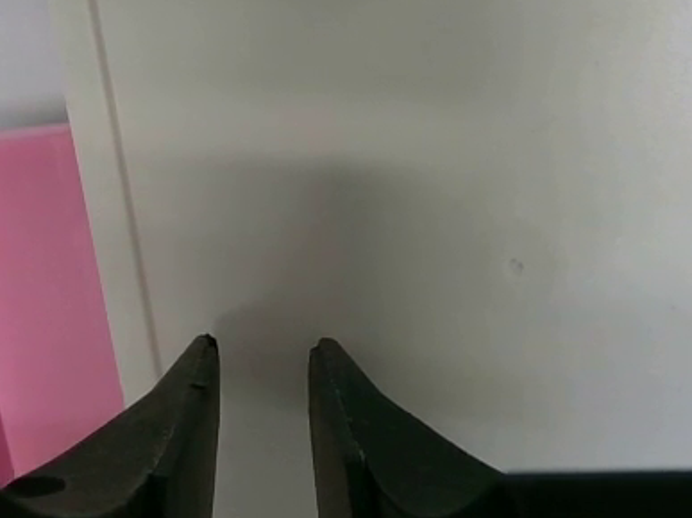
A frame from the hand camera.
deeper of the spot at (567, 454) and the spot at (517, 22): the spot at (567, 454)
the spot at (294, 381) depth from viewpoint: 15.5 centimetres
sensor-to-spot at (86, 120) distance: 14.3 centimetres
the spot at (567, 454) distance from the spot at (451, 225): 5.4 centimetres
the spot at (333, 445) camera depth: 8.9 centimetres
